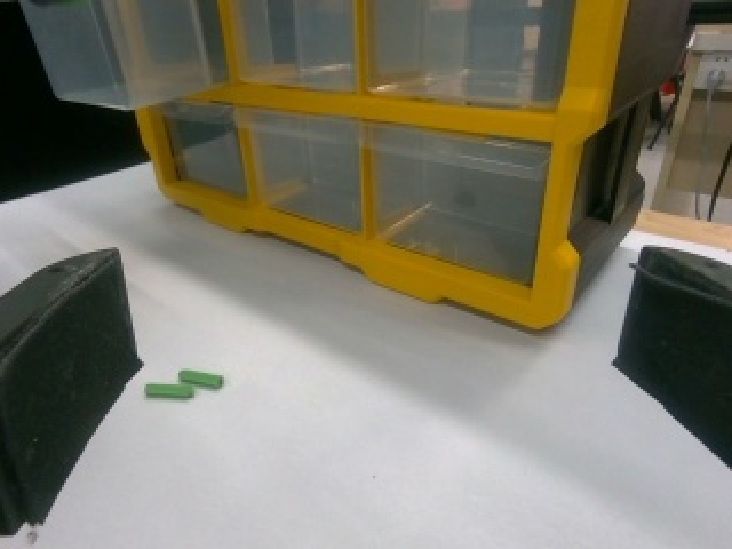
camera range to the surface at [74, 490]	20.3 cm.
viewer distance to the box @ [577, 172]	24.4 cm.
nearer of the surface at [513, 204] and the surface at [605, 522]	The surface at [605, 522].
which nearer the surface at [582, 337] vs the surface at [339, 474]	The surface at [339, 474].
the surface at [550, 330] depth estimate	28.6 cm.
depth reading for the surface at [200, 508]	19.4 cm.
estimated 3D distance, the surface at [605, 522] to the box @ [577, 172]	15.2 cm.
